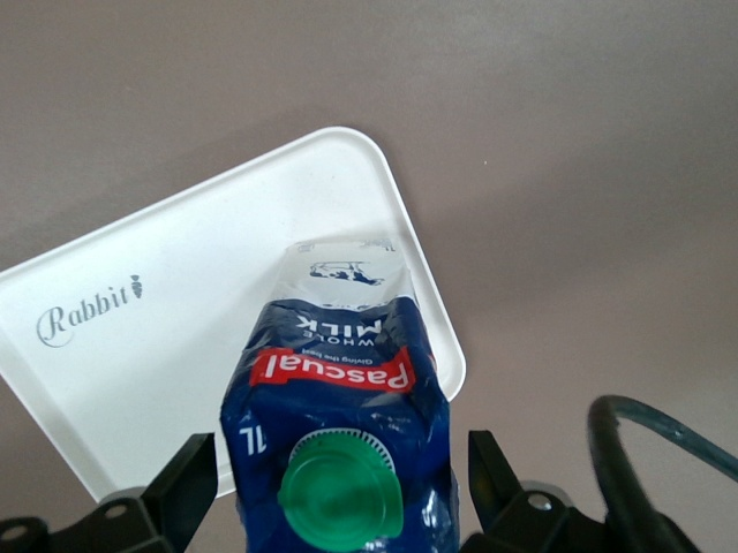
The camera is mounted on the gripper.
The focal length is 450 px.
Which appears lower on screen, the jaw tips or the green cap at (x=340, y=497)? the green cap at (x=340, y=497)
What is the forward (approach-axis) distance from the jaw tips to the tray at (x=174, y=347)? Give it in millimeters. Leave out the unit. 145
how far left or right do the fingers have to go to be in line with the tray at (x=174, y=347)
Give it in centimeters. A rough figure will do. left by 12
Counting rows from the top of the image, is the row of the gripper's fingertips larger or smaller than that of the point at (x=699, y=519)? smaller
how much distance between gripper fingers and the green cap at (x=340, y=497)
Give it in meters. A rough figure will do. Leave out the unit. 0.05
